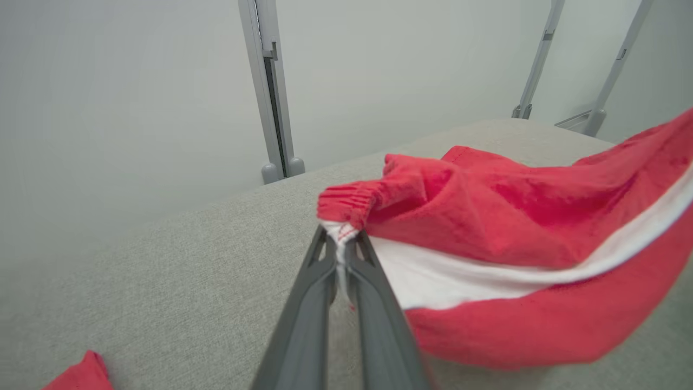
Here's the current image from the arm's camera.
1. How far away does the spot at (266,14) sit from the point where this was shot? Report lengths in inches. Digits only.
19.7
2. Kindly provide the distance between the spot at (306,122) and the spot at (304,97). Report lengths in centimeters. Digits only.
5.8
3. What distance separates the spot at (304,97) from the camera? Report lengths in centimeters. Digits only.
62.3
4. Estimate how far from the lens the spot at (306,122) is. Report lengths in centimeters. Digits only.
65.7
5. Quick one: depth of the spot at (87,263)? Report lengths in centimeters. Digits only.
24.8
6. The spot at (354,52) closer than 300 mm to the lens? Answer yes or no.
No.
